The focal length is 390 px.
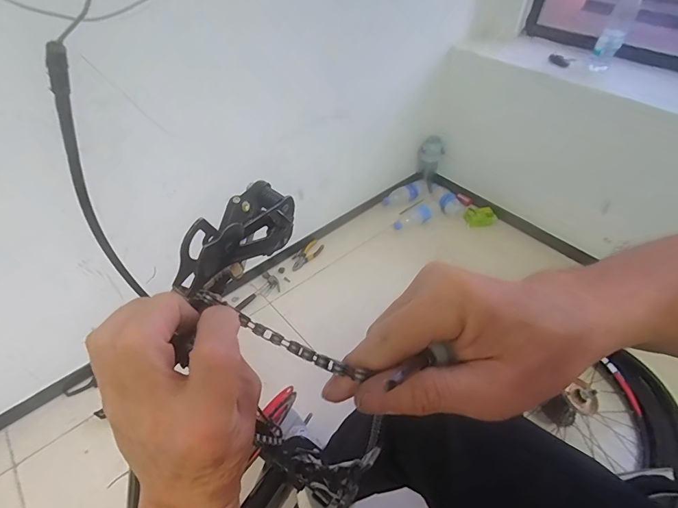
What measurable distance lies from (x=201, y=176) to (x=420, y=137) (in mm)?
951

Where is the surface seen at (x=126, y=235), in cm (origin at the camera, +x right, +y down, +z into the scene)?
(-54.8, -4.8, 96.2)

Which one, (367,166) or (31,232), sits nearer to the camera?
(31,232)

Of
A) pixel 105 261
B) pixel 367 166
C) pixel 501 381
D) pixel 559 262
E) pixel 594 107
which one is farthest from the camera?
pixel 367 166

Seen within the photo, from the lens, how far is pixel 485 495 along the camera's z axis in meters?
0.479

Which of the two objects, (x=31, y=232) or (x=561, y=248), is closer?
(x=31, y=232)

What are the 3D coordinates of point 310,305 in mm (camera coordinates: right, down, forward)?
(-104, 177, 1347)

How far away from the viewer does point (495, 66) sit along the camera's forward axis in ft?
4.449

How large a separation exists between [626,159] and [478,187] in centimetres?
49.2

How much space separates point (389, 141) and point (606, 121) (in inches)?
27.77

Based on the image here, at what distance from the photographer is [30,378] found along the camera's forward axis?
99.1 cm

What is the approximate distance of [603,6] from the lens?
2010 mm

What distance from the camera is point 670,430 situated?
3.108ft

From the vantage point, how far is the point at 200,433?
185 millimetres

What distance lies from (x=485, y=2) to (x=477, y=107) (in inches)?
12.87

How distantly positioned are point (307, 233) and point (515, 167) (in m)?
0.838

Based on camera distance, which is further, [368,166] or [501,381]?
[368,166]

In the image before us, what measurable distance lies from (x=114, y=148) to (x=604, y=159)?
56.25 inches

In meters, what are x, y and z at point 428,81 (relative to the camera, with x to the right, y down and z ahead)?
(0.316, -0.623, 1.444)

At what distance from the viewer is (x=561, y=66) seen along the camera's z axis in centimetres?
128.8

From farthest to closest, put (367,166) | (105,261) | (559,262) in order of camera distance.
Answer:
1. (367,166)
2. (559,262)
3. (105,261)

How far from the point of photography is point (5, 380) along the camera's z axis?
956mm

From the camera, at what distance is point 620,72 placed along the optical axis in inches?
47.31
